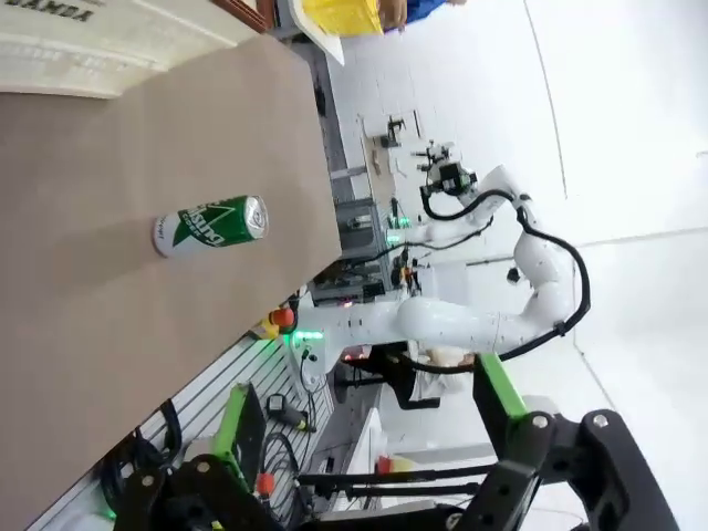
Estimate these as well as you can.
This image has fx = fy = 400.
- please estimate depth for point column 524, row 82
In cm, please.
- 363.4 cm
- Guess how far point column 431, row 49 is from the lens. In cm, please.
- 382.3 cm
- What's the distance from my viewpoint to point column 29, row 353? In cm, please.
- 24.9 cm
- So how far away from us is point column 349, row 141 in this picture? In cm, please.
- 433.6 cm
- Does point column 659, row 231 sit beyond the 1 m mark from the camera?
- yes
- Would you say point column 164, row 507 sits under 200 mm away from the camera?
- yes
